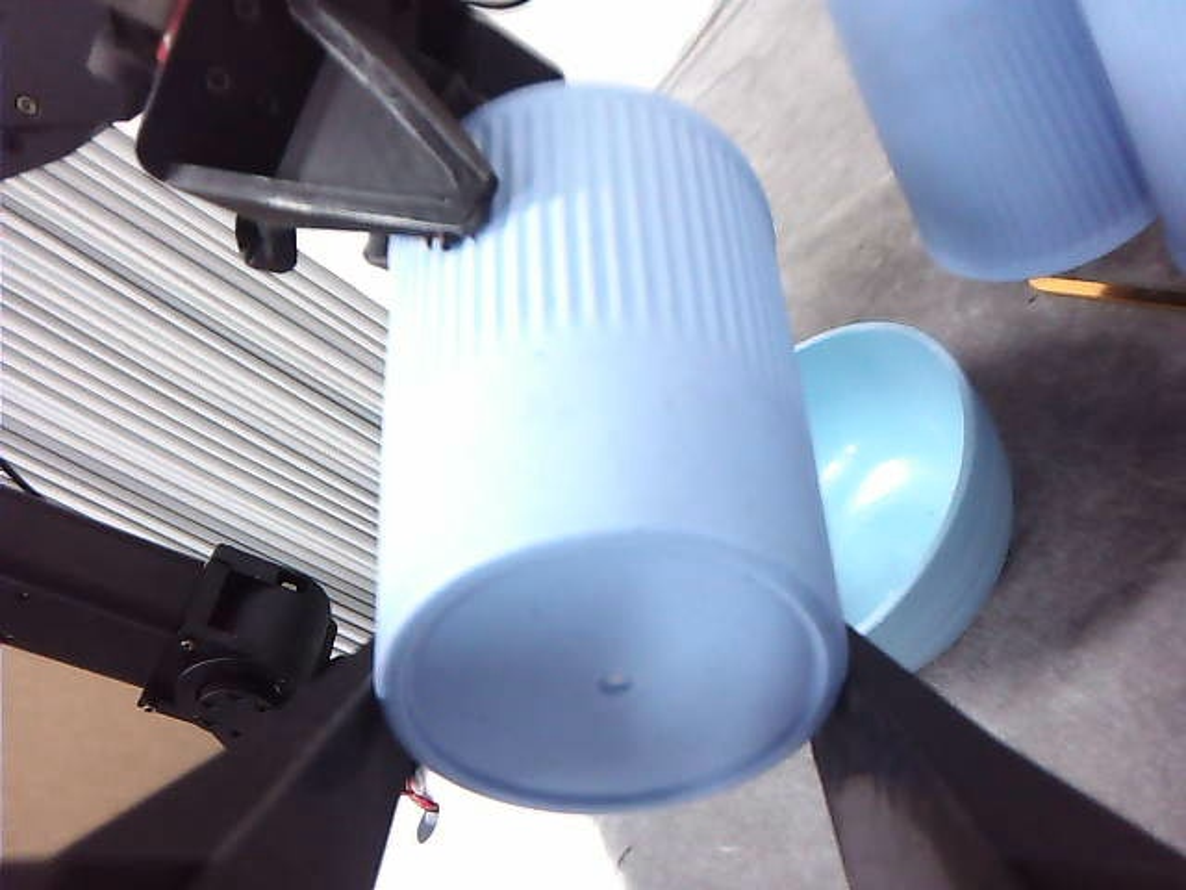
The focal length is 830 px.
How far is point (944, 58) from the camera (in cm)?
20.0
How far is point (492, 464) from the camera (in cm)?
8.7
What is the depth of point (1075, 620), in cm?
22.3
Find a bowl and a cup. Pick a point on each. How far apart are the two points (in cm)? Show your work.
Bowl: at (908, 481), depth ≈ 27.7 cm
Cup: at (593, 429), depth ≈ 8.7 cm
Offset in the image plane ≈ 10.2 cm
Depth offset = 27.7 − 8.7 = 19.0 cm
Distance = √(offset in the image plane² + depth offset²) = √(10.2² + 19.0²) = 21.6 cm
